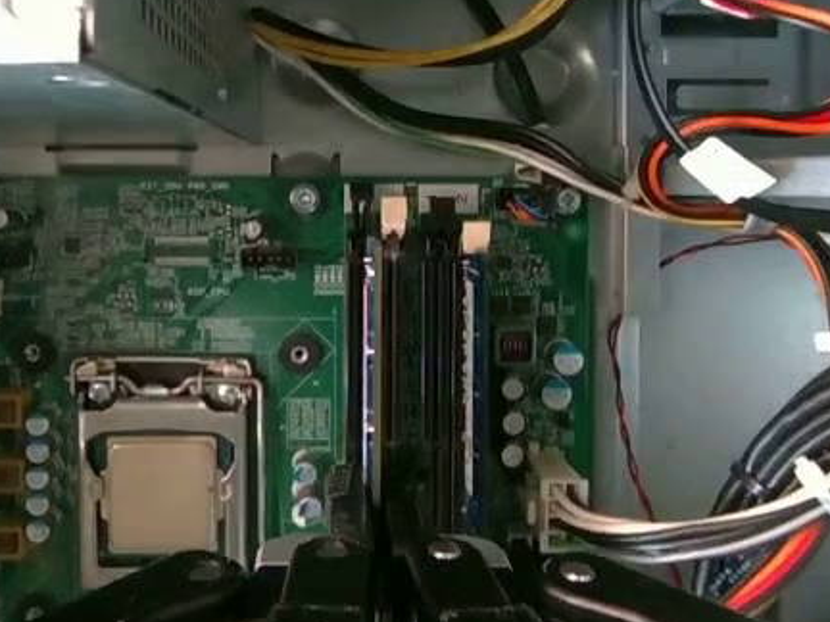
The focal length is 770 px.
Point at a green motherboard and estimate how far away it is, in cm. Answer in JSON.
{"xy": [24, 388], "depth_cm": 21.1}
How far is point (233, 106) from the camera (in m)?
0.165
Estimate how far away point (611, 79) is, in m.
0.217
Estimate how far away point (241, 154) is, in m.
0.217
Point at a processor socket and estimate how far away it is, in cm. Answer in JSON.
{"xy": [168, 429], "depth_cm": 20.7}
